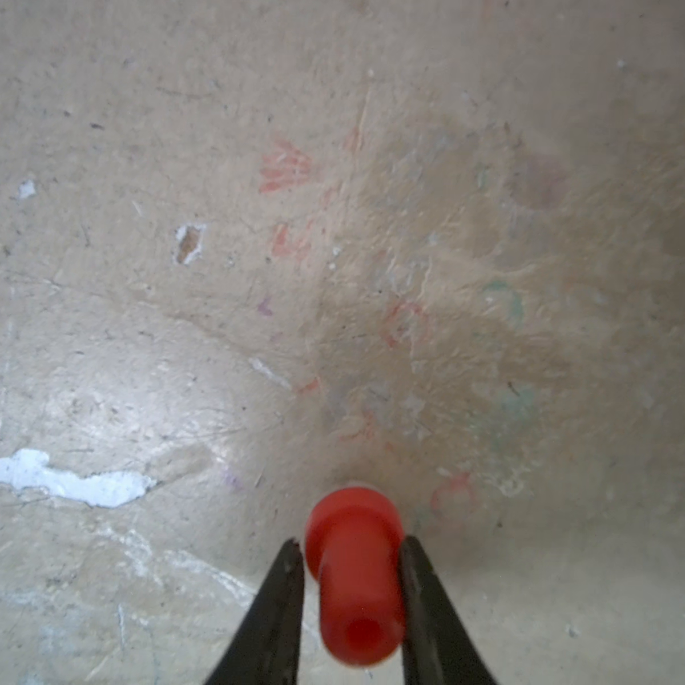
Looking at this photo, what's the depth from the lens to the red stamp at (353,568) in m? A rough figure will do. About 0.08 m.
